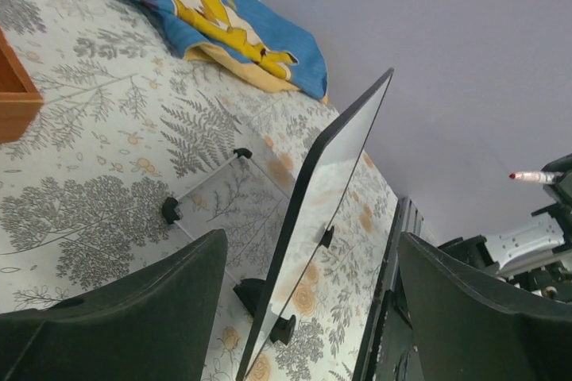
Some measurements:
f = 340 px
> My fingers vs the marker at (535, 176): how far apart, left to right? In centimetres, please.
Right by 17.6 centimetres
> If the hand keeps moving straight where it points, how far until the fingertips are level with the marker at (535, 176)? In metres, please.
0.104 metres
